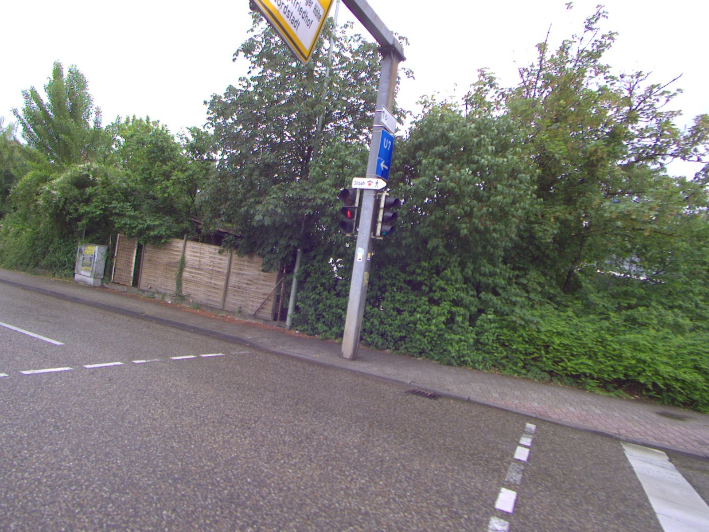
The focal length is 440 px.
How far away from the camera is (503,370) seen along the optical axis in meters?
9.31

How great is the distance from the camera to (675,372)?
8637 mm

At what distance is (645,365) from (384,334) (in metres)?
5.23

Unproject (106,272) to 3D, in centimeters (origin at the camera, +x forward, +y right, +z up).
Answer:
(1506, -878, -22)

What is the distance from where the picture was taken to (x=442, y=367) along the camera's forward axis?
900 centimetres

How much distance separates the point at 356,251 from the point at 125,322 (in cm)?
548

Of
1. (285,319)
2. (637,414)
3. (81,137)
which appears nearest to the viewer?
(637,414)

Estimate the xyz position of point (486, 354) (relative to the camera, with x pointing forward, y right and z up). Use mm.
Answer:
(9575, 2848, -1837)

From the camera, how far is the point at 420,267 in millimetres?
9886

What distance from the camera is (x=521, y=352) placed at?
9.35m

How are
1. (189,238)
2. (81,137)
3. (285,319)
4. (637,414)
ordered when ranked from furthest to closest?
(81,137) > (189,238) > (285,319) > (637,414)

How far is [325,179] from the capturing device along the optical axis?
10161 mm

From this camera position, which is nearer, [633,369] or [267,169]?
[633,369]

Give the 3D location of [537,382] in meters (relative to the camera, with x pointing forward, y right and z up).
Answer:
(8.92, 3.67, -2.25)

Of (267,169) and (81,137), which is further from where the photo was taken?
(81,137)

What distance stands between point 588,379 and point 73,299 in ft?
43.0

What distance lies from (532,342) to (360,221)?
4489 mm

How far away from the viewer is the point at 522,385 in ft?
27.0

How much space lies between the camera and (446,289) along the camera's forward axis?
952 centimetres

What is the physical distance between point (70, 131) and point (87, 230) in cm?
370

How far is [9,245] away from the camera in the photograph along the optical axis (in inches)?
699

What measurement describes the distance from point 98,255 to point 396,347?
1110 centimetres

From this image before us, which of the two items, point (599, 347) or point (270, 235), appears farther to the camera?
point (270, 235)
